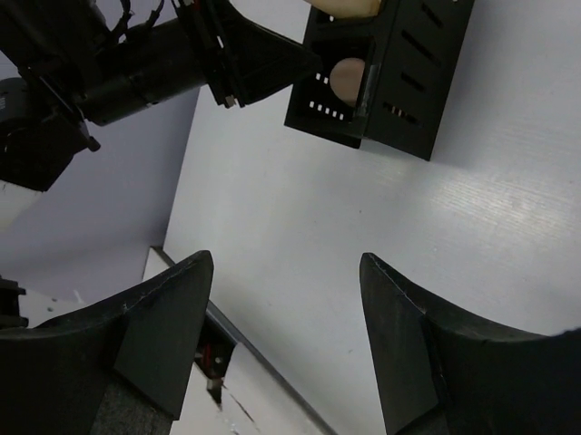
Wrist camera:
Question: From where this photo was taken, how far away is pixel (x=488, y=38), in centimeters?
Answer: Looks like 35.9 centimeters.

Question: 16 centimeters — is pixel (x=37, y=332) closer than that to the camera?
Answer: Yes.

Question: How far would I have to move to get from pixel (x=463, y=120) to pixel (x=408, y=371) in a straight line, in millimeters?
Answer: Close to 351 millimeters.

